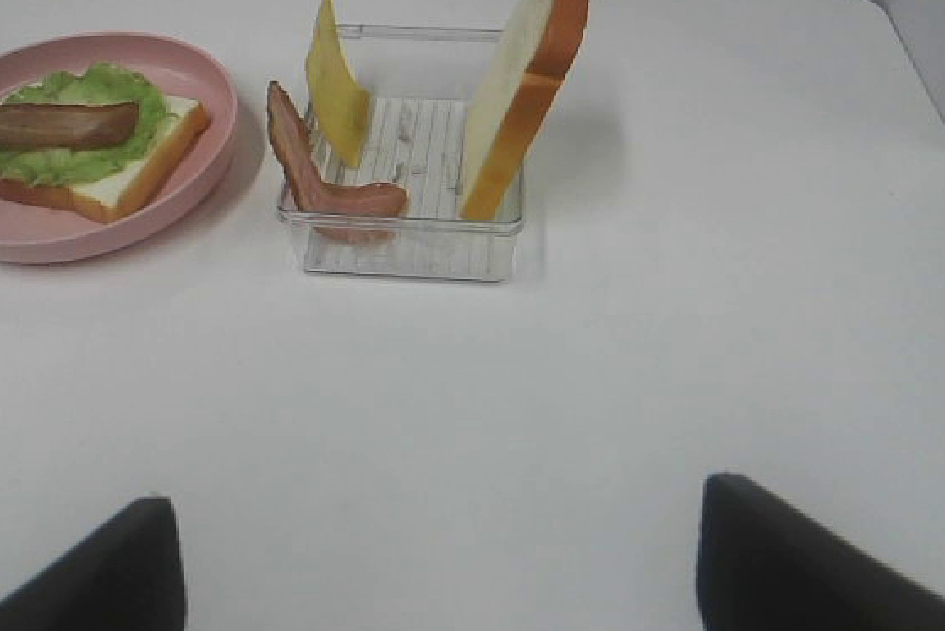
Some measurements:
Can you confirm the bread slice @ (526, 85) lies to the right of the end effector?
yes
